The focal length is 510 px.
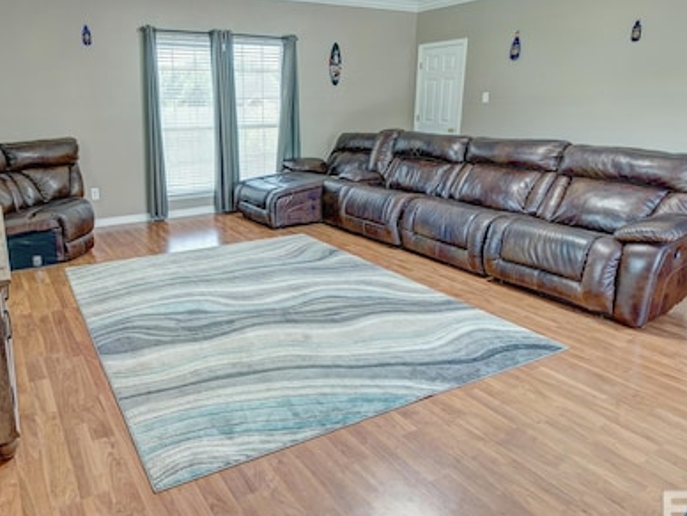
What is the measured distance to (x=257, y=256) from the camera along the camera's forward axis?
4.41 metres

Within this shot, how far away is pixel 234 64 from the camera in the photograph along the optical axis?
19.0 feet

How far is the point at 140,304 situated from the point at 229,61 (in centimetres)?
351

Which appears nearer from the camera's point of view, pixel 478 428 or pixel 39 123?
pixel 478 428

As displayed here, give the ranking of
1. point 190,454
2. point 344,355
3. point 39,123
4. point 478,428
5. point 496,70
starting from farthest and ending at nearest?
point 496,70
point 39,123
point 344,355
point 478,428
point 190,454

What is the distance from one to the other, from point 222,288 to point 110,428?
1635 millimetres

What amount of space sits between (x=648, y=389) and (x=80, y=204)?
4.22 metres

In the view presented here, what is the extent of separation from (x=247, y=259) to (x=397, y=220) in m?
1.45

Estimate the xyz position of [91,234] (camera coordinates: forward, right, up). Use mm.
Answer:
(4334, -2307, 207)

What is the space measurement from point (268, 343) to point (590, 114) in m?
4.68

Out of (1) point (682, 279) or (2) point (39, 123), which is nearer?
(1) point (682, 279)

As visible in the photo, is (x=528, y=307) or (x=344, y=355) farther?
(x=528, y=307)

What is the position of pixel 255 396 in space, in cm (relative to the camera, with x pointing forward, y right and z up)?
(240, -42, -64)

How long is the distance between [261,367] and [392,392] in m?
0.66

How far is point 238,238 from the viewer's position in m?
5.01

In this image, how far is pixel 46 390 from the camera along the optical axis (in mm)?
2304

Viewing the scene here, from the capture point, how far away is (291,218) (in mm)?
5444

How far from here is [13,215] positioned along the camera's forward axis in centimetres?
385

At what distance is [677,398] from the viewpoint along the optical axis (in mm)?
2693

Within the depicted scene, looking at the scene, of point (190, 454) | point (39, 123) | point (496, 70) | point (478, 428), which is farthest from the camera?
point (496, 70)

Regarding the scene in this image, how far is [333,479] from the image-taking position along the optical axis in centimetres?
196

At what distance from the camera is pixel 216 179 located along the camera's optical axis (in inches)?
235

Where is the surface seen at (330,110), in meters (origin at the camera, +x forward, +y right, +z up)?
(6.91, -0.21, 2.03)
